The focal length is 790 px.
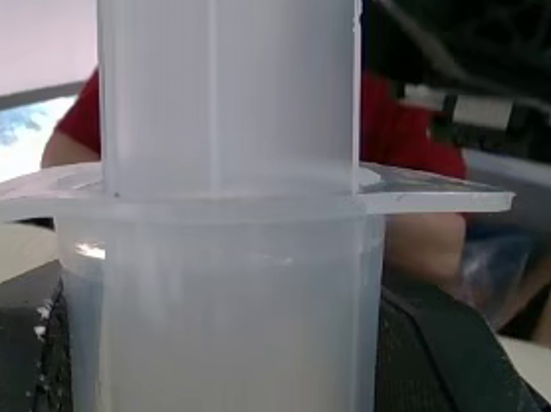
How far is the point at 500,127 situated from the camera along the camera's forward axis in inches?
9.54

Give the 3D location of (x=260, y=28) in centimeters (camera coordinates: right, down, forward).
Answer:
(-0.2, -1.8, 7.9)

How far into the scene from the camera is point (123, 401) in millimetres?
81

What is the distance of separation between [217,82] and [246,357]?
2.8cm

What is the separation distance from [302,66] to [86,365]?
0.040 meters

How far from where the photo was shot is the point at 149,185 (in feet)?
0.268

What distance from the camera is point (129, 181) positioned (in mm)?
83

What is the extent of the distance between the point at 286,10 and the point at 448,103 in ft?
0.558

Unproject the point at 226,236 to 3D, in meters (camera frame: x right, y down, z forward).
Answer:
(-0.005, 0.003, 0.078)

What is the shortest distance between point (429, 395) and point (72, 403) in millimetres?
39

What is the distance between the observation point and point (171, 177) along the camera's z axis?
0.265 ft

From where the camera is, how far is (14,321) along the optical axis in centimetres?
8.1

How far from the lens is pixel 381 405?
0.090 meters

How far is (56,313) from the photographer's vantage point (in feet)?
0.280

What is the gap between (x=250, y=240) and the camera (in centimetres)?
7.8

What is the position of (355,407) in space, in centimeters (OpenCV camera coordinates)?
(0.8, 2.2, 8.6)

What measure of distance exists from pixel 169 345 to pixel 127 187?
0.69 inches
